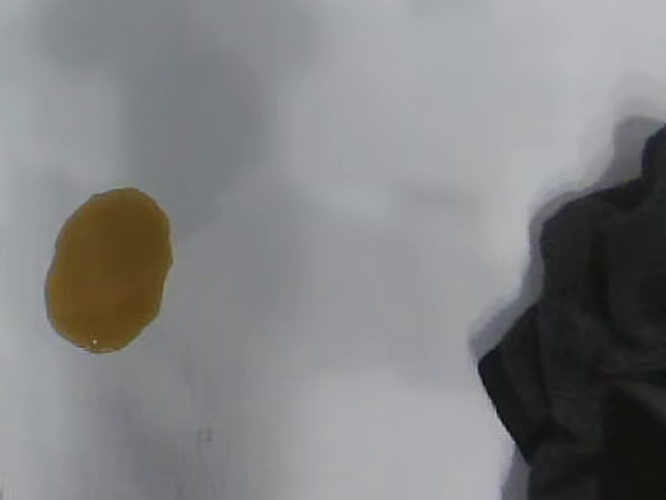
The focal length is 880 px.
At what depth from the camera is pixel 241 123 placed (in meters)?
0.271

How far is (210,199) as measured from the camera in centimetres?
27.2

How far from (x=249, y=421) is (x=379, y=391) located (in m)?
0.041

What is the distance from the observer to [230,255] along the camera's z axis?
0.885 feet

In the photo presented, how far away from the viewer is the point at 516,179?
0.249 m

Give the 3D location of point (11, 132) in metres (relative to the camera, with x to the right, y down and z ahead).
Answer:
(-0.108, -0.040, 0.292)

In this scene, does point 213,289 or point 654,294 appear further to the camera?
point 213,289

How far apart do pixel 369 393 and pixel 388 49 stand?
0.100 meters

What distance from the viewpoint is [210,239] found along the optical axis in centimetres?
27.2

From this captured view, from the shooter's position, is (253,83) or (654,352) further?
(253,83)

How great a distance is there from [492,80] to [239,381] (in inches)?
4.52

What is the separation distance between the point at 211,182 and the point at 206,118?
2.0 centimetres

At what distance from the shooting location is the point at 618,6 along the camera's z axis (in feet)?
0.796

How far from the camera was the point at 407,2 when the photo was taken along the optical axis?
0.848 feet

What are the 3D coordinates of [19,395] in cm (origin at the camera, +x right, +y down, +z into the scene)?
(-10.2, 4.7, 28.6)

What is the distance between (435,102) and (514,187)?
0.033 meters

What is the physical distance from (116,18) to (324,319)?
0.392 ft

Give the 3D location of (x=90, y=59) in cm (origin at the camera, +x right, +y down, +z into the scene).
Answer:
(-7.9, -6.2, 28.6)

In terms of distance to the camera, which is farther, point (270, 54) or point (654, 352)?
point (270, 54)

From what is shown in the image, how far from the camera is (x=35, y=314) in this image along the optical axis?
28.6 centimetres

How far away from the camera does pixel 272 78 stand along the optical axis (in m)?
0.269
